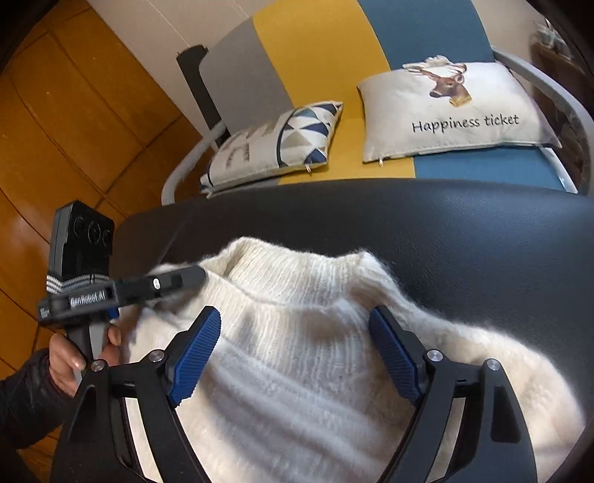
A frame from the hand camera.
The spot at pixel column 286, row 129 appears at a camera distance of 26.1 inches.
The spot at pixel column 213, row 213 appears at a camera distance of 14.6 inches.
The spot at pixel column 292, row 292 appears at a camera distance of 6.3 inches.
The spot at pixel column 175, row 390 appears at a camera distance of 2.4 inches.
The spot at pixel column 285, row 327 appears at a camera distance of 5.6 inches.
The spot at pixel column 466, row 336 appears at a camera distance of 3.4 inches.
